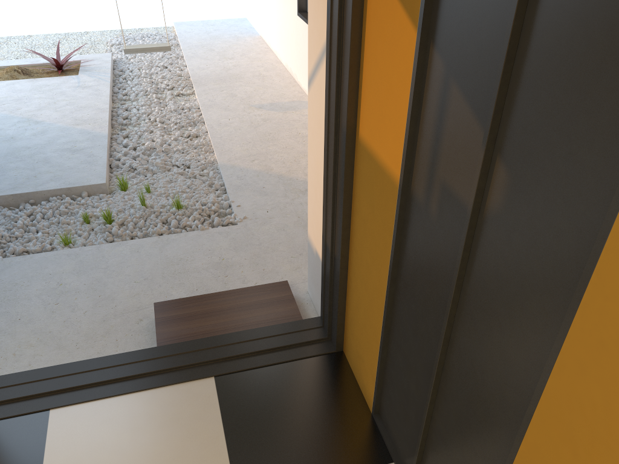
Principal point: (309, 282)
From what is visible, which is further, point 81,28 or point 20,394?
point 81,28

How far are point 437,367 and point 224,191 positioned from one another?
9.17 feet

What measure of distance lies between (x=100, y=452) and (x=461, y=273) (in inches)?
59.6

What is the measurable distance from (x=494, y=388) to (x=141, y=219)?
9.41 feet

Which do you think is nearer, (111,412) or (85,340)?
(111,412)

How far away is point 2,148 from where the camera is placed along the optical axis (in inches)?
167

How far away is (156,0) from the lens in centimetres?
1228

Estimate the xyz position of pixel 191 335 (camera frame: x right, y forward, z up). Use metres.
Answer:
(-0.56, 2.54, -0.25)

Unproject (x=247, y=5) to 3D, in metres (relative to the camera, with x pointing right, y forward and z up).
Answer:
(-1.38, 11.90, 6.19)

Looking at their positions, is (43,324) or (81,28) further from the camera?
(81,28)

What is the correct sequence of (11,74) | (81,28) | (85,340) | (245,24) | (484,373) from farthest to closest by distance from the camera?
(81,28), (245,24), (11,74), (85,340), (484,373)

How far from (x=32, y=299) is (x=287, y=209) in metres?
1.65

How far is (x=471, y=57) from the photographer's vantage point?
1.10 metres

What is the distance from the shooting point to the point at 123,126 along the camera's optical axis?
490 centimetres

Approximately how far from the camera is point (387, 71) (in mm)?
1459

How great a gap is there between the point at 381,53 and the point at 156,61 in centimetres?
564

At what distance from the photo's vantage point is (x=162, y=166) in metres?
4.12

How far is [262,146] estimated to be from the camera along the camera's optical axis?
444cm

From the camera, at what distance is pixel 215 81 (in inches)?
226

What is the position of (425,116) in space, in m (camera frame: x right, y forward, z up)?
(0.29, 1.33, 0.41)

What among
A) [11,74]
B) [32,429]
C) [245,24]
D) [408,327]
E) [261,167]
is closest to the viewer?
[408,327]

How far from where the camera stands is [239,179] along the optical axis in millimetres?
3990

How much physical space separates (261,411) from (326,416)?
265 mm
